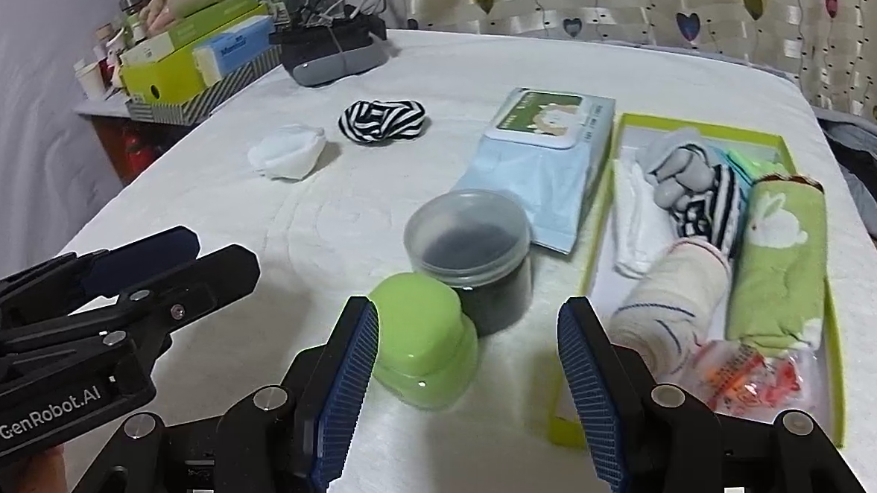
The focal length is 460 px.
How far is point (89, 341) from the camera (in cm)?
8.4
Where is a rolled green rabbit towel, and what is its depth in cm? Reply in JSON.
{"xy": [780, 268], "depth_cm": 21.6}
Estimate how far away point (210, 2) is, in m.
0.70
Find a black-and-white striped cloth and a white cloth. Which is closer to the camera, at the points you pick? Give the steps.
Black-and-white striped cloth: pixel (383, 121), depth ≈ 43.6 cm
White cloth: pixel (286, 150), depth ≈ 39.1 cm
Comparison: 39.1 < 43.6
Closer: white cloth
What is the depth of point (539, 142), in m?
0.29
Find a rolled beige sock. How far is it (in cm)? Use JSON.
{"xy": [668, 298], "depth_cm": 20.6}
